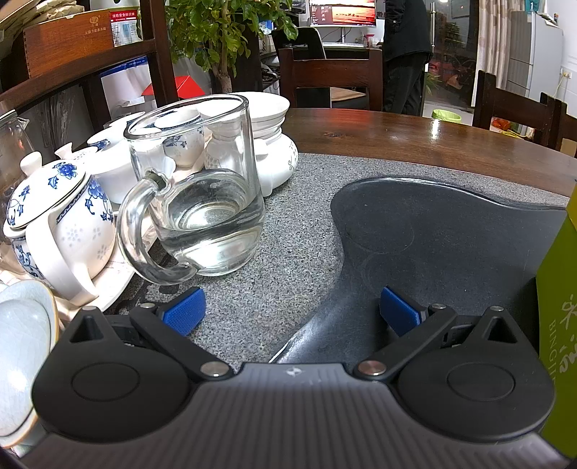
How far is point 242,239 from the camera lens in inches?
6.46

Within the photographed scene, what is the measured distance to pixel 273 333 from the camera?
14.0 cm

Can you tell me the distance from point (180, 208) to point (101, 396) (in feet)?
0.347

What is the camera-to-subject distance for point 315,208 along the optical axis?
0.743 feet

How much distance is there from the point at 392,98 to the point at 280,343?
1990mm

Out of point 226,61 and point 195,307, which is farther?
point 226,61

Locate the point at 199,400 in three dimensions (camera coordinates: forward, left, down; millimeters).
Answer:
(47, 20, 38)

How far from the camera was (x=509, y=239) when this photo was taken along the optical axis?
7.20 inches

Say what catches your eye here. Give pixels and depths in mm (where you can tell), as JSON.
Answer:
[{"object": "stone tray", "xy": [299, 231], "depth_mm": 204}, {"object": "teapot", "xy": [57, 217]}, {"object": "glass mug", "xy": [201, 202]}, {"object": "worktop", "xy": [415, 137], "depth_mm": 347}]

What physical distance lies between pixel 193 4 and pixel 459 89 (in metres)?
3.567

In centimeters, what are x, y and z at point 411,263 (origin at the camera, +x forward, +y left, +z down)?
(17.4, -8.2, 2.6)

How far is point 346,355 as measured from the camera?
0.127 m

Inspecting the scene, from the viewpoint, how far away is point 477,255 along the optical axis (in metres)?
0.173

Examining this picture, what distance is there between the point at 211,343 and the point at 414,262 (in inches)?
5.56

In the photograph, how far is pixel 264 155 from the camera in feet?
0.636

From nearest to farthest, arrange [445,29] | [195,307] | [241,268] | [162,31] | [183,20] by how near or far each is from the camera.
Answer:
[195,307]
[241,268]
[162,31]
[183,20]
[445,29]

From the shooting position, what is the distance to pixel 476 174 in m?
0.267

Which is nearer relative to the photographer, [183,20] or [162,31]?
[162,31]
